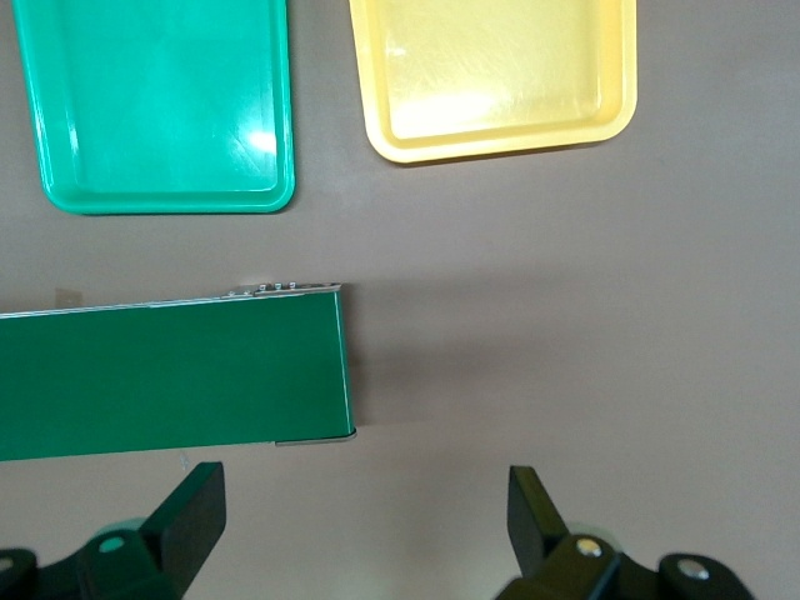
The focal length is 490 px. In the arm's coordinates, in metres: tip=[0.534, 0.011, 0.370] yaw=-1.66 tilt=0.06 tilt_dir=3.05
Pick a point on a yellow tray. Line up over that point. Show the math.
Yellow tray: pixel (468, 78)
Where the gripper would land: (389, 297)
Offset right in the image ≈ 0.082 m
Offset up in the image ≈ 0.224 m
Image right, in the arm's axes = (cos(yaw), sin(yaw)) = (cos(-1.66), sin(-1.66)) = (-0.089, -0.996)
Image up, in the arm's axes = (-sin(yaw), cos(yaw)) = (0.996, -0.089)
Move = offset right · image right + offset up · image up = 0.082 · (-0.089, -0.996) + 0.224 · (0.996, -0.089) = (0.216, -0.102) m
New position = tip + move = (0.534, 0.011) + (0.216, -0.102) = (0.750, -0.091) m
Distance to move = √(0.216² + (-0.102)²) = 0.239 m
Lined up before the move (within 0.02 m)? 0.239 ≥ 0.02, so no
